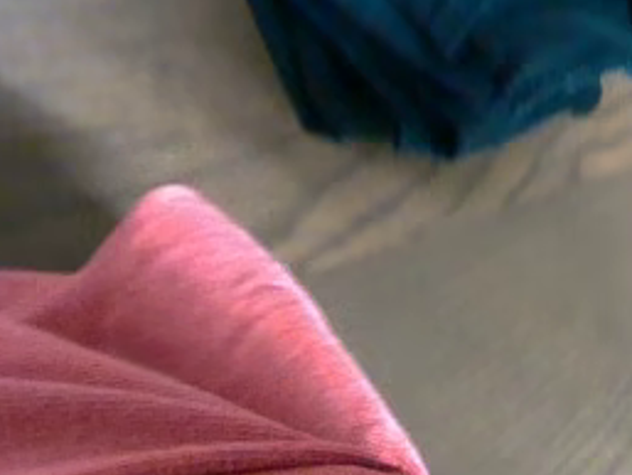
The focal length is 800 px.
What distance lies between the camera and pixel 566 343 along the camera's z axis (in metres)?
0.422

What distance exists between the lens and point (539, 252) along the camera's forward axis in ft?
1.420

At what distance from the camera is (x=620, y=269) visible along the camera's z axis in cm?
47.3

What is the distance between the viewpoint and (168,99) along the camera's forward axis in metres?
0.334

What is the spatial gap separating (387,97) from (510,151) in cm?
12.4

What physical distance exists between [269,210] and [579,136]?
245mm

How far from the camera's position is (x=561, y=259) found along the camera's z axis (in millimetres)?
443

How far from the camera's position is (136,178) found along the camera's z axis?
1.031ft

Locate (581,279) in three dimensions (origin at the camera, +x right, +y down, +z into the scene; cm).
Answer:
(15.5, 2.4, 44.7)

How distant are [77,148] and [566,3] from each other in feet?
0.673

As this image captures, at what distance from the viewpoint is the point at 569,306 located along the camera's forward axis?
17.05 inches

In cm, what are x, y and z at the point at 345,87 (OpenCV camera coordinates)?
(1.5, -6.7, 36.2)

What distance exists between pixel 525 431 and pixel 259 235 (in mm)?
165

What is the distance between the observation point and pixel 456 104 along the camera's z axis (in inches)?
13.38

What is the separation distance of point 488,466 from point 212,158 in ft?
0.608

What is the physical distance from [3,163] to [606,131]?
37.7 centimetres

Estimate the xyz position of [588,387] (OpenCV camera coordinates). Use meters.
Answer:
(0.150, 0.083, 0.421)

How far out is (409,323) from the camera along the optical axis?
365mm
